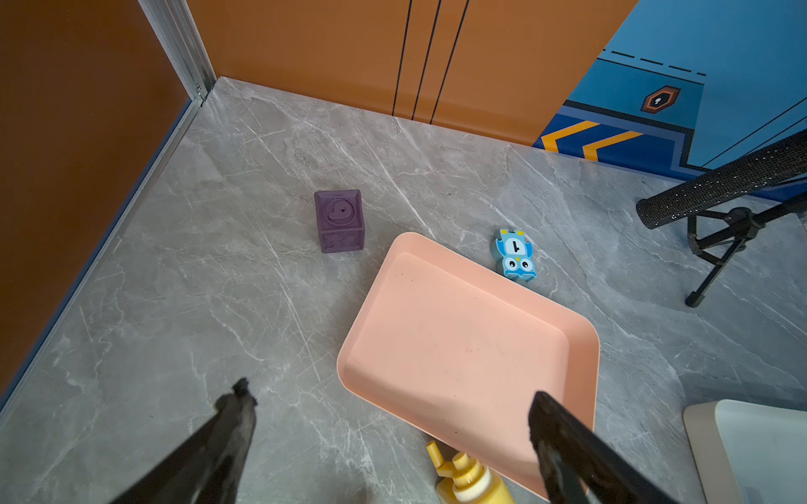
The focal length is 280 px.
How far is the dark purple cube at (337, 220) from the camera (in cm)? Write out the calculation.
Physical size ≈ 5.4 cm
Edges: (317, 222), (363, 218)
Size in the image = sqrt((363 - 317)^2 + (222 - 218)^2) = 46 px
Depth = focal length * physical size / size in the image = 280 * 5.4 / 46 = 32.9 cm
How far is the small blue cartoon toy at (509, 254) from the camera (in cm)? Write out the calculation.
Physical size ≈ 5.4 cm
Edges: (494, 257), (532, 252)
Size in the image = sqrt((532 - 494)^2 + (257 - 252)^2) = 38 px
Depth = focal length * physical size / size in the image = 280 * 5.4 / 38 = 39.8 cm
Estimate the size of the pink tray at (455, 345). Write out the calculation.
Physical size ≈ 27.1 cm
Edges: (362, 305), (593, 421)
Size in the image = sqrt((593 - 362)^2 + (421 - 305)^2) = 258 px
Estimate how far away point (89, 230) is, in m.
0.357
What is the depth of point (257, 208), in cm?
38.1
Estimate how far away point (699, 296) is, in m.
0.405
